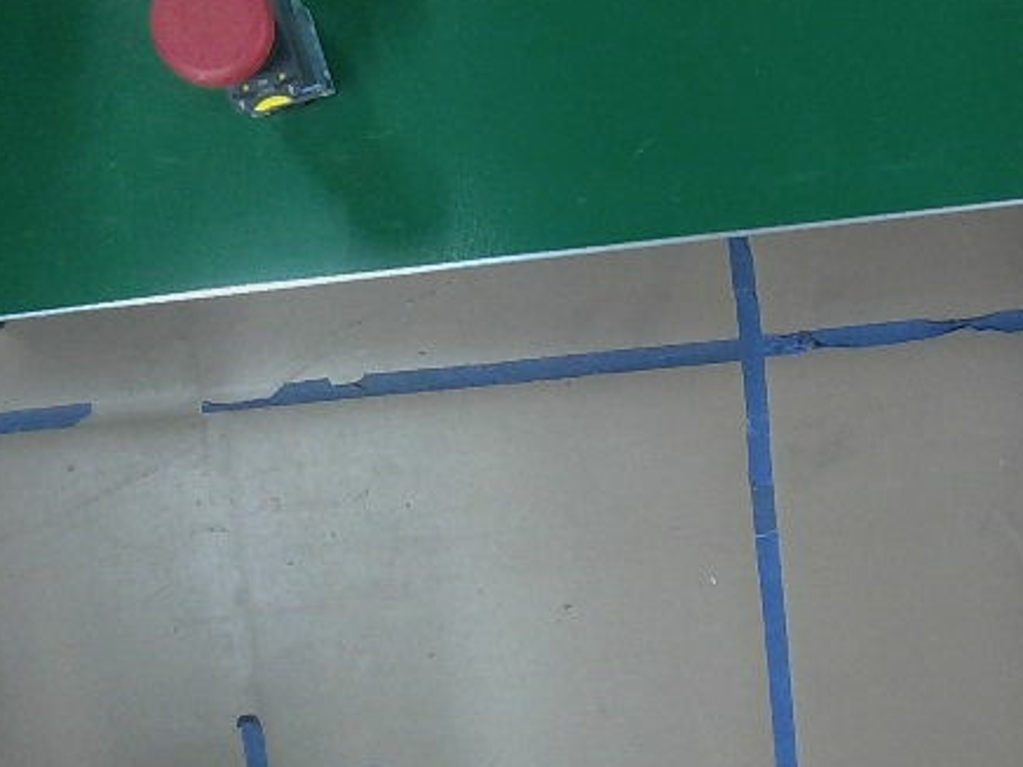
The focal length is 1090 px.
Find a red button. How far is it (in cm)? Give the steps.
Pixel: (209, 10)
Opposite edges: (151, 22), (273, 22)
Size in the image = 273 - 151 = 122 px
Actual size: about 4.1 cm
Depth = focal length * actual size / size in the image = 1090 * 4.1 / 122 = 36.6 cm
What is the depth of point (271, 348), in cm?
49.3
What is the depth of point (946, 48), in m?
0.399
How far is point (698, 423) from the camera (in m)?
0.489
